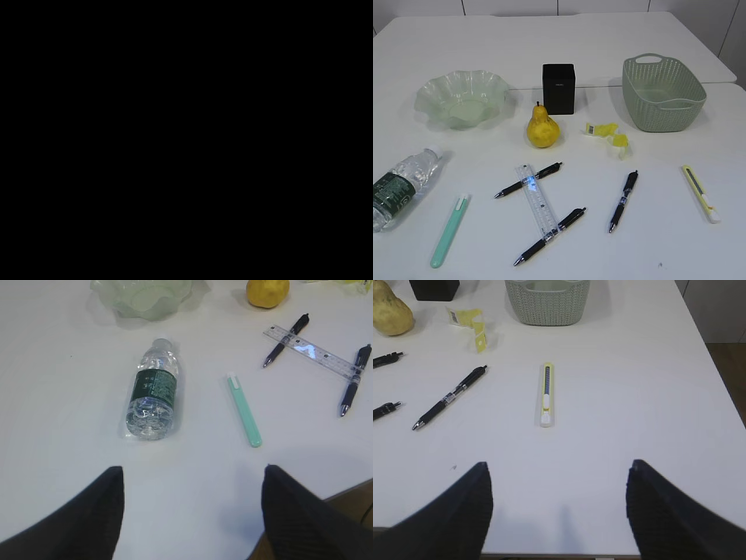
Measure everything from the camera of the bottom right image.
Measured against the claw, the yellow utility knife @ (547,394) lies left.
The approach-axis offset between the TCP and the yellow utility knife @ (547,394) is 12 inches.
